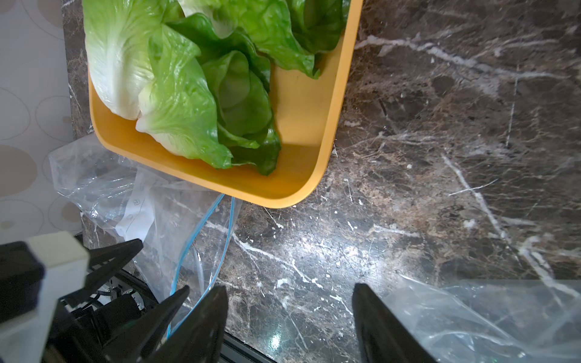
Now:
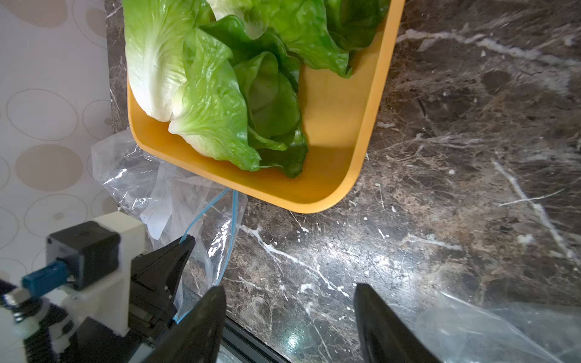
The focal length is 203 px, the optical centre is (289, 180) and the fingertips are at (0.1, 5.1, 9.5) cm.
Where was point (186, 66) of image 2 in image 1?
[153, 62]
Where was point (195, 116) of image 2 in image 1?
[164, 114]
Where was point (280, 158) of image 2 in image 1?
[254, 156]
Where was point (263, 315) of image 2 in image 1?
[241, 313]
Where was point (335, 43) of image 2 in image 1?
[300, 45]
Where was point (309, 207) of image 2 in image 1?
[281, 202]
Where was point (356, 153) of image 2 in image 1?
[321, 149]
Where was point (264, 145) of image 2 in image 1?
[236, 143]
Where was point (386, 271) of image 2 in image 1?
[355, 261]
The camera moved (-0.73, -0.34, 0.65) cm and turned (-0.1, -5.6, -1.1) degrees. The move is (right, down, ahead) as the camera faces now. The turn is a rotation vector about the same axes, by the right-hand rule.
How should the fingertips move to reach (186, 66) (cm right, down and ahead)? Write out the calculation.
In image 1: (153, 62)
Lens distortion: small
Without the rotation = (153, 62) rotated by (0.1, 5.6, 1.1) degrees = (182, 66)
Parallax in x = 182 - 186 = -4 px, too small to triangulate
Estimated depth ≈ 19.1 cm
Right of the camera ≈ -9.7 cm
Down from the camera ≈ -10.0 cm
From the fingertips = (right, down, depth) - fingertips = (-9.7, -10.0, 19.1) - (0.1, 5.1, 9.5) = (-9.8, -15.1, 9.6) cm
Between the fingers? no
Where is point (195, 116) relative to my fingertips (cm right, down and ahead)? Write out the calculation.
In image 1: (164, 114)
Lens distortion: small
Without the rotation = (164, 114) rotated by (0.1, 5.6, 1.1) degrees = (191, 115)
Parallax in x = 191 - 195 = -4 px, too small to triangulate
Estimated depth ≈ 19.3 cm
Right of the camera ≈ -8.9 cm
Down from the camera ≈ -5.6 cm
From the fingertips = (right, down, depth) - fingertips = (-8.9, -5.6, 19.3) - (0.1, 5.1, 9.5) = (-9.0, -10.7, 9.8) cm
Between the fingers? no
